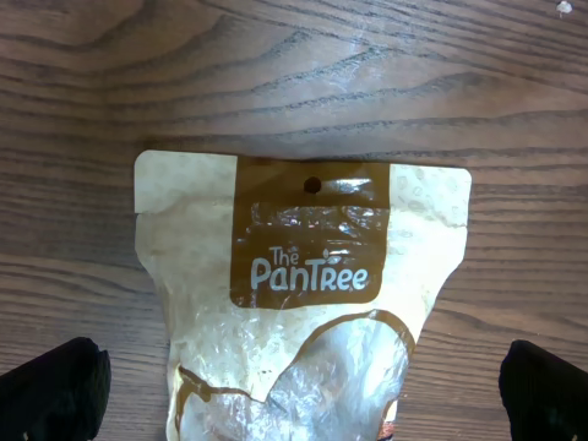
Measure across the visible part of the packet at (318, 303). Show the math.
True span ≈ 13.4 cm
Edge pixels: (161, 295), (430, 310)
Apparent span = √((430 - 161)² + (310 - 295)²) = 269 px
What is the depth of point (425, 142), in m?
0.192
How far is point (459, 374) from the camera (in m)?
0.246
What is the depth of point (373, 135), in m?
0.188
